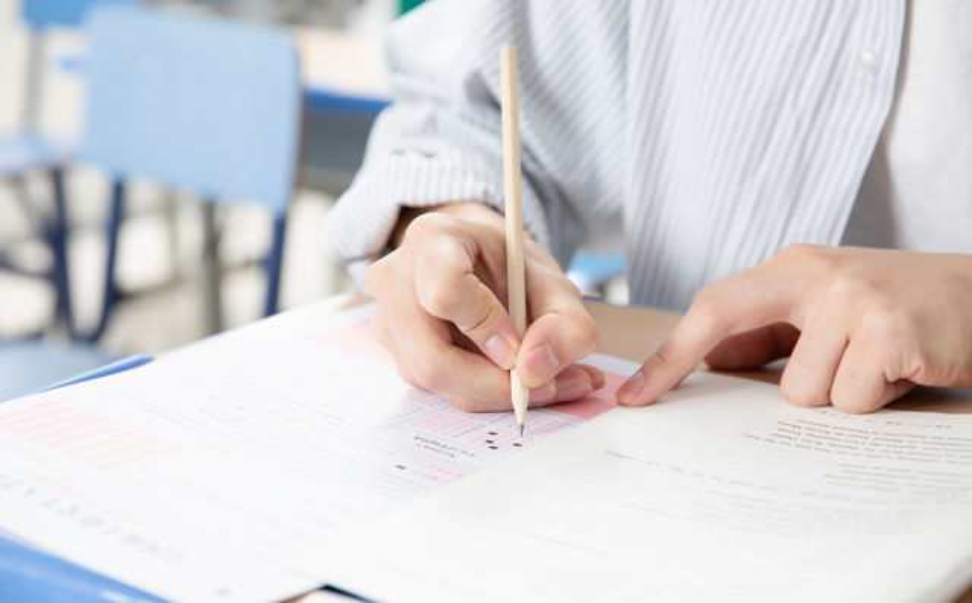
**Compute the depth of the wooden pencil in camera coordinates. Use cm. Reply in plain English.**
Looks like 66.9cm.

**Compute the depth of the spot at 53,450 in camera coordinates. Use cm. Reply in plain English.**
Looks like 62.9cm.

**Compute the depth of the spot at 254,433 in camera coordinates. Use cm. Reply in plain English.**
Looks like 65.0cm.

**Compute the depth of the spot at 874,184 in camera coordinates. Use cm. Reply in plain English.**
Looks like 88.4cm.

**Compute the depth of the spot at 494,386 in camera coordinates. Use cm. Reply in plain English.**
Looks like 67.6cm.

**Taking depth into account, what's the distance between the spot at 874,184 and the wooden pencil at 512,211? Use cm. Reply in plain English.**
Roughly 30.1cm.

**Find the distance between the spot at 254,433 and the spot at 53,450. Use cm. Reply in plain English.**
I get 8.1cm.

